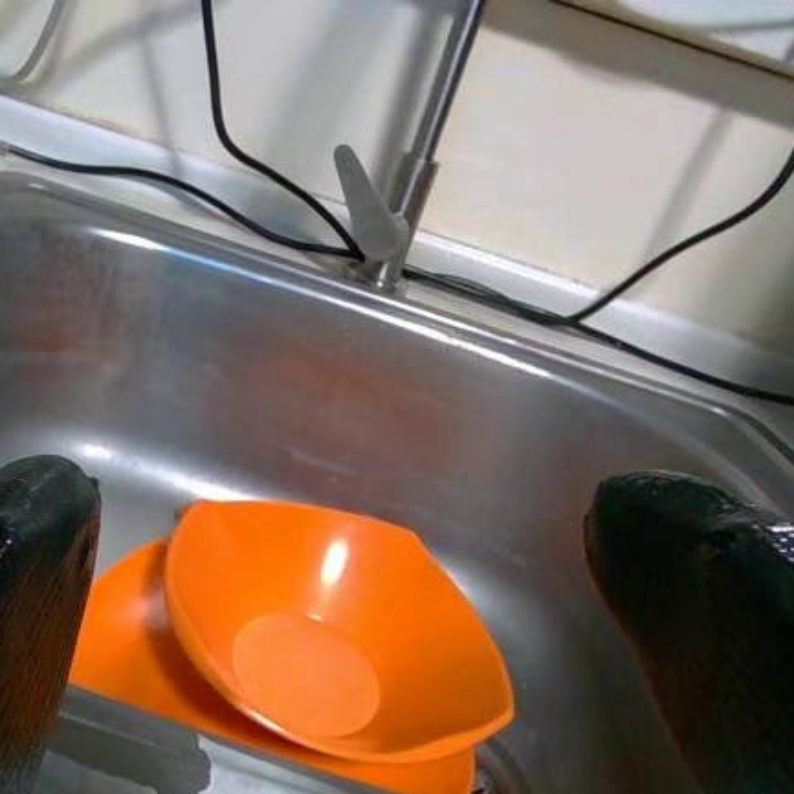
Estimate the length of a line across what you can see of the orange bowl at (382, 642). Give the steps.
Actual size ≈ 18.8 cm
Opposite edges: (168, 599), (502, 666)
Size in pixels = √((502 - 168)² + (666 - 599)²) = 341 px
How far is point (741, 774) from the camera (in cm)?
7.1
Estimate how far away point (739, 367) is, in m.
0.549
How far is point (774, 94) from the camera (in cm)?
48.0
